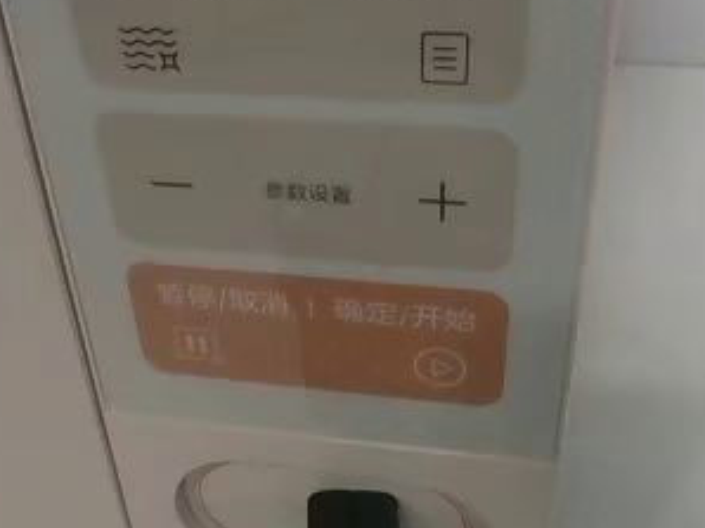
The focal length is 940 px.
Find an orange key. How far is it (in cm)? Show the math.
Pixel: (318, 335)
Opposite edges: (136, 317), (504, 350)
Apparent size = sqrt((504 - 136)^2 + (350 - 317)^2) = 369 px
Actual size: about 5.8 cm
Distance = focal length * actual size / apparent size = 940 * 5.8 / 369 = 14.8 cm
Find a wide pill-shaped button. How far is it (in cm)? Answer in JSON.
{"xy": [237, 510], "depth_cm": 17.2}
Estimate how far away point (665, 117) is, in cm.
37.6
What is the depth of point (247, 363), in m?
0.149
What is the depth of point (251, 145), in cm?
12.7
